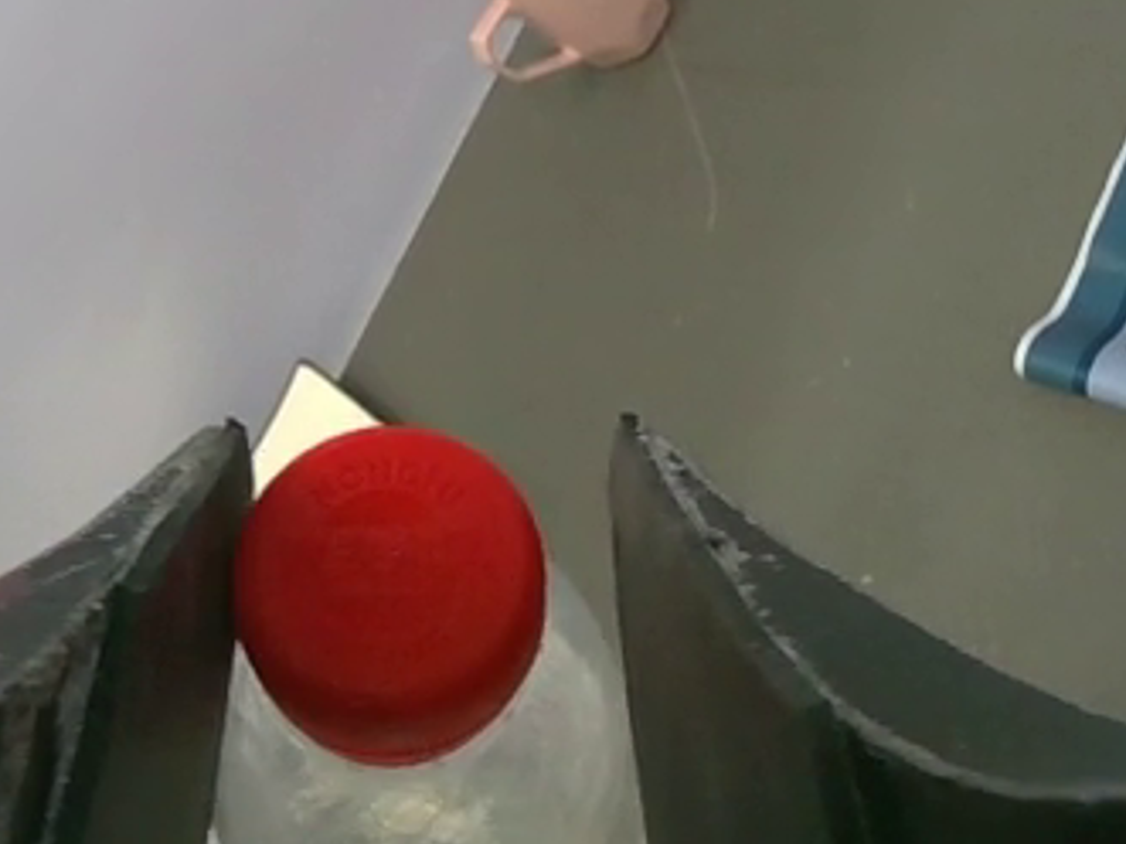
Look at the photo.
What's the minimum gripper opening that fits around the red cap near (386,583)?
3.2 cm or so.
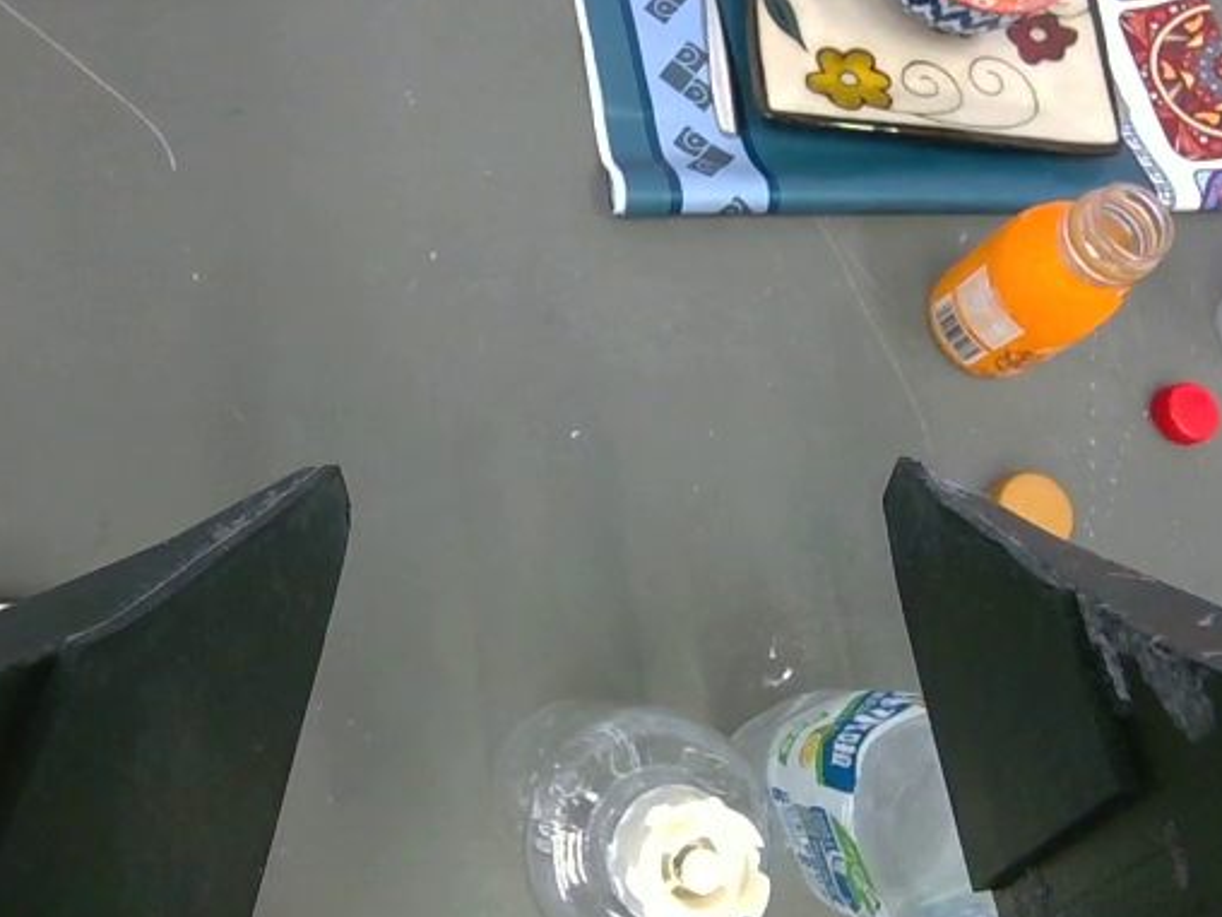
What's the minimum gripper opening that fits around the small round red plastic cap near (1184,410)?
3.6 cm or so.
